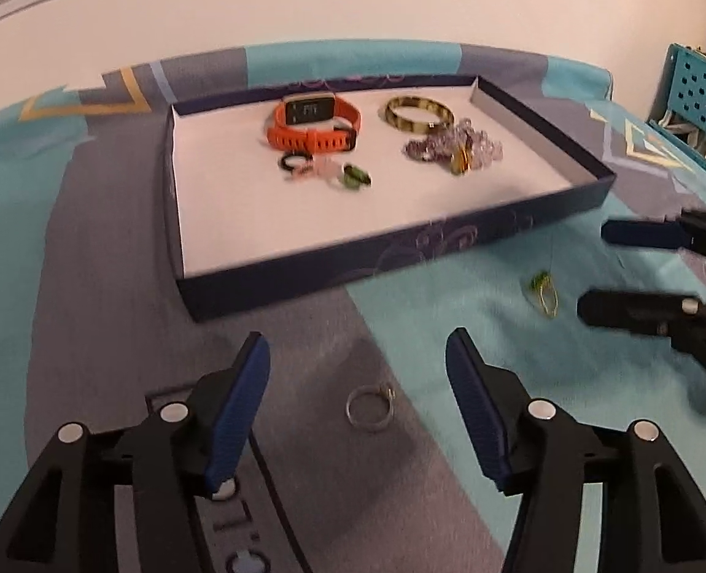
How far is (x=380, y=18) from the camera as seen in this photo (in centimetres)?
33.0

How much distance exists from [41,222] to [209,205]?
5.08 inches

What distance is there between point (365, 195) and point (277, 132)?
0.261 feet

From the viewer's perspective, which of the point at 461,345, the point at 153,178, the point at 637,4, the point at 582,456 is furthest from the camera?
the point at 637,4

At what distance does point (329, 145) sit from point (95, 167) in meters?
0.18

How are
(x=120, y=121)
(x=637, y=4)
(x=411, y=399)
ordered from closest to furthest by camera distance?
(x=411, y=399) < (x=120, y=121) < (x=637, y=4)

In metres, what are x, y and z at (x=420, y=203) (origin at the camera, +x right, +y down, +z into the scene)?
(0.042, -0.051, 0.228)

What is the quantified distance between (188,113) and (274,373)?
0.22m

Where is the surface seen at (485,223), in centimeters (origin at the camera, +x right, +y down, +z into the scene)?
(7.1, -3.3, 19.0)

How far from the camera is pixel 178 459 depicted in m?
0.07

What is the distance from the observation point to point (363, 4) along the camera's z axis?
1.027 ft

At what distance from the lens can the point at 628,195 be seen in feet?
0.87

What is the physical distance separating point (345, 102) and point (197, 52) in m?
0.16

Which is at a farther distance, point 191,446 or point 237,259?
point 237,259

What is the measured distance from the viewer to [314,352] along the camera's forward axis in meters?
0.16

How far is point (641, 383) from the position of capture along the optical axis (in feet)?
0.50

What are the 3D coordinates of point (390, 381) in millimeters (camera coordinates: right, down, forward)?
(15, 40, 153)

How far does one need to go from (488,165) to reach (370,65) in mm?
186

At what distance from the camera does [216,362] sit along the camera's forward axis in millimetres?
150

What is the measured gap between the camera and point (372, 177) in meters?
0.24

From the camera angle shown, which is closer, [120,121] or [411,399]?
[411,399]

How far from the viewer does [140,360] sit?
0.14m

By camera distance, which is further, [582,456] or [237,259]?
[237,259]
